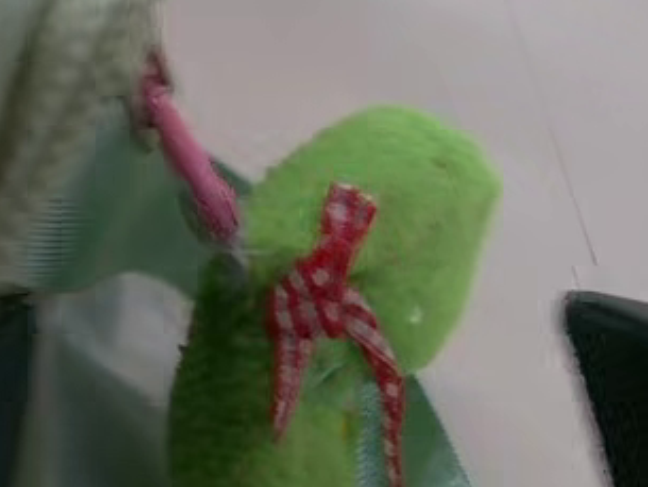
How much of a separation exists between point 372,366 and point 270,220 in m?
0.024

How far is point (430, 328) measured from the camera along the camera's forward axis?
0.379ft

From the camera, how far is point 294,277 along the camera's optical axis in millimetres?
104

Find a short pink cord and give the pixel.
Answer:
(188, 160)

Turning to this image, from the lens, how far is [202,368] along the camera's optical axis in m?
0.112

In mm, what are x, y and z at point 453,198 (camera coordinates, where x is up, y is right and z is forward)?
(6, 17, 114)

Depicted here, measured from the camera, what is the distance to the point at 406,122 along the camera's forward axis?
0.115 meters

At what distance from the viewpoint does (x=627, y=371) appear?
9.1 cm

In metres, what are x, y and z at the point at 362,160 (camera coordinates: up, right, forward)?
(0.010, 0.005, 0.107)

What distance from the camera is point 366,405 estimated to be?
116mm

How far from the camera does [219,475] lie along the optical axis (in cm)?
11.3

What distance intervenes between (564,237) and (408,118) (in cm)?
18.0

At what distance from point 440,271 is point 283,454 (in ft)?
0.106

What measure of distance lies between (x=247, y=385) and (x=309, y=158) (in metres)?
0.031

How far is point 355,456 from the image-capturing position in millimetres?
121

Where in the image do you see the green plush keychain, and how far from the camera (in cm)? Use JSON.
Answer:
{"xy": [330, 330], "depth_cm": 10.8}
